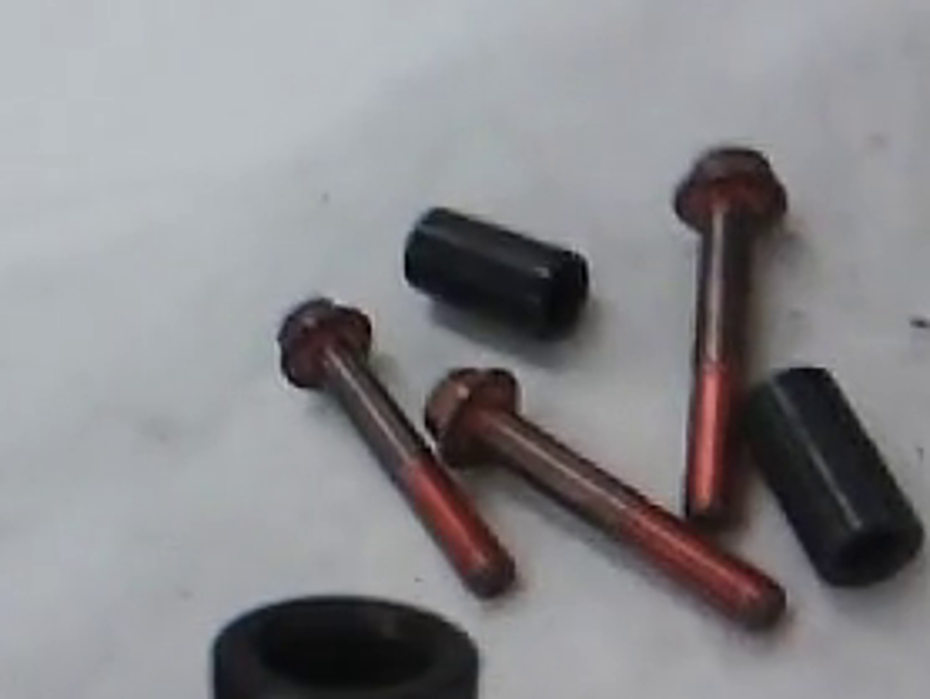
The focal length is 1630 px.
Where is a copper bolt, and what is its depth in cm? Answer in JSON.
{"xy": [476, 409], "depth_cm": 30.2}
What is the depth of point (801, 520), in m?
0.269
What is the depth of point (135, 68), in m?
0.414
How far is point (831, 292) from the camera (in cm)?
30.0
